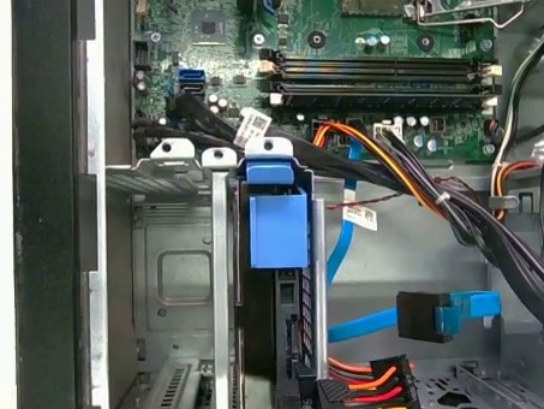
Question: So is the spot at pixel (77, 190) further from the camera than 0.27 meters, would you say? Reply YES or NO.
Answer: NO.

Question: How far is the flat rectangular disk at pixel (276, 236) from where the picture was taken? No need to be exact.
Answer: It's 0.17 meters away.

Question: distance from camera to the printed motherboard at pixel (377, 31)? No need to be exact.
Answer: It's roughly 0.33 meters from the lens.

